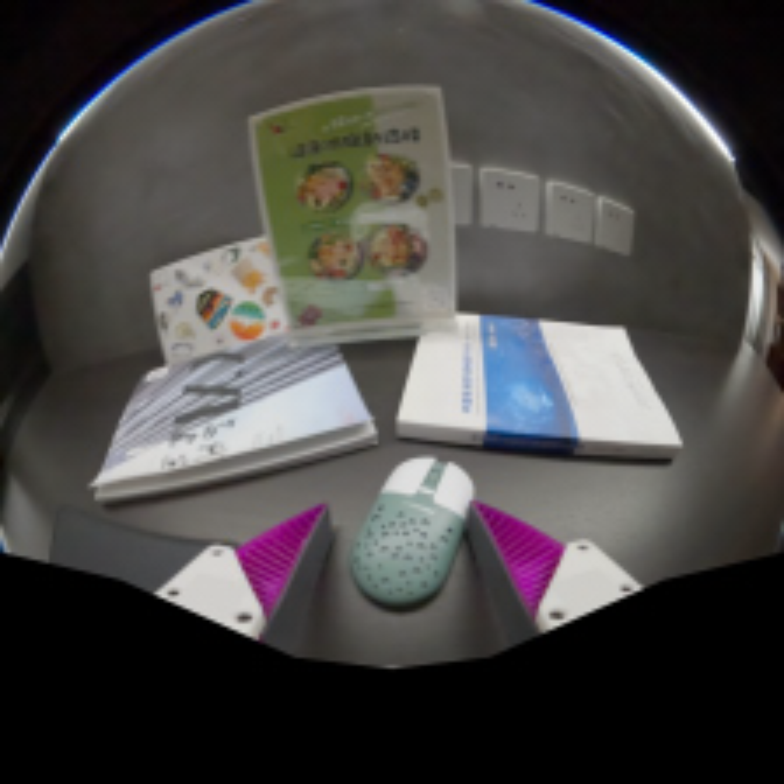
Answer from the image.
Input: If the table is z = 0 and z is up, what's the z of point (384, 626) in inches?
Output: 0.0 in
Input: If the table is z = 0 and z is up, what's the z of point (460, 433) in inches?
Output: 0.6 in
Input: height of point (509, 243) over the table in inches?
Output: 5.1 in
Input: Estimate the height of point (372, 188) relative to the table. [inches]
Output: 7.9 in
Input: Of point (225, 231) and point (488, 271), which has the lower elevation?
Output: point (488, 271)
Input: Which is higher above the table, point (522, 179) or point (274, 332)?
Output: point (522, 179)
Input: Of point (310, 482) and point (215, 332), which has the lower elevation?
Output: point (310, 482)
